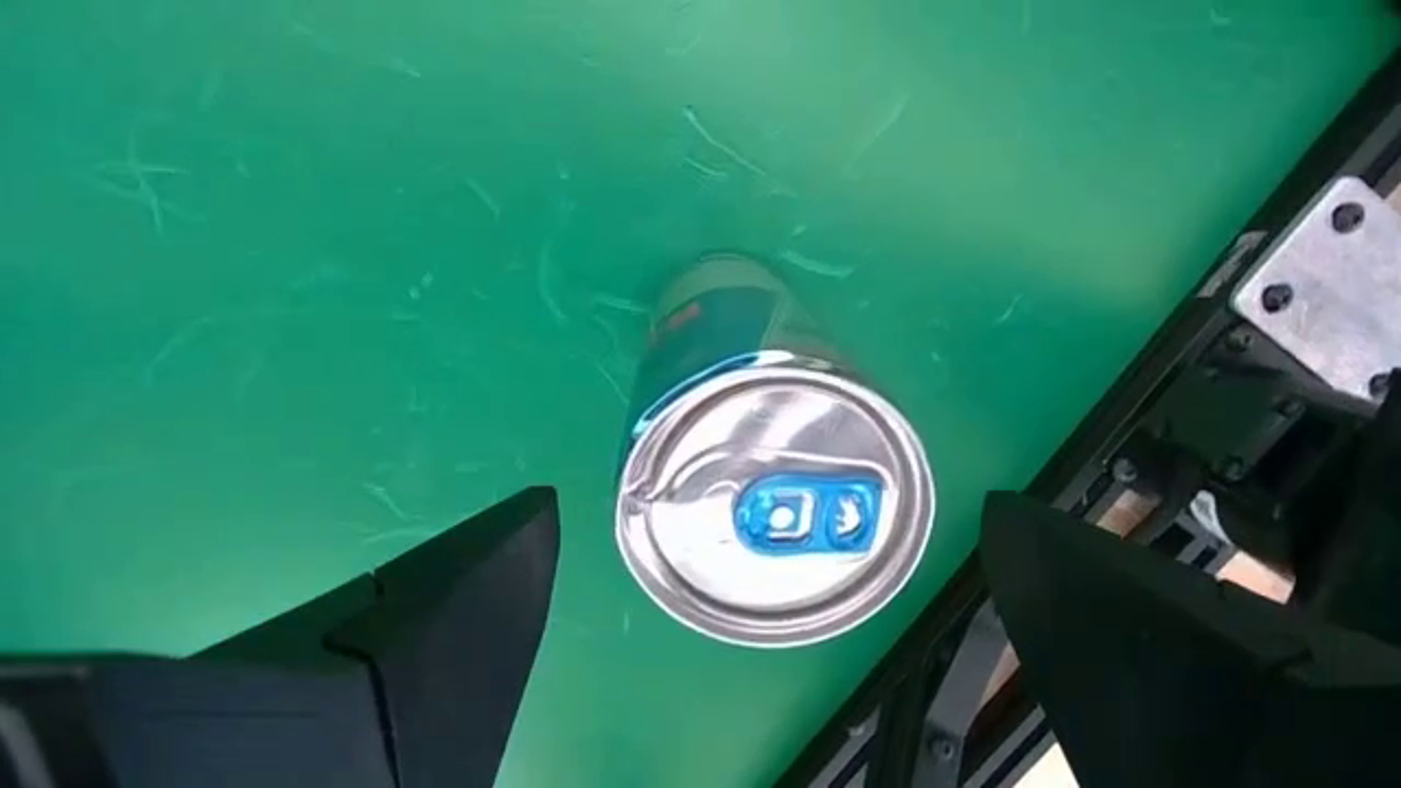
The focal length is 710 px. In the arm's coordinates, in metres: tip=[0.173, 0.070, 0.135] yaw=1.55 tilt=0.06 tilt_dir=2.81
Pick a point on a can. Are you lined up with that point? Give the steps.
Can: pixel (776, 478)
Going straight down, the gripper lands at: (762, 457)
Offset right in the picture ≈ 0.003 m
Offset up in the picture ≈ -0.004 m
Picture right, in the arm's axes = (cos(yaw), sin(yaw)) = (cos(1.55), sin(1.55)) = (0.021, 1.000)
Picture up, in the arm's axes = (-sin(yaw), cos(yaw)) = (-1.000, 0.021)
Move = offset right × picture right + offset up × picture up = 0.003 × (0.021, 1.000) + (-0.004) × (-1.000, 0.021) = (0.004, 0.003) m
New position = tip + move = (0.173, 0.070) + (0.004, 0.003) = (0.177, 0.073) m
Distance to move = √(0.004² + 0.003²) = 0.005 m
Lined up (within 0.02 m)? 0.005 < 0.02, so yes
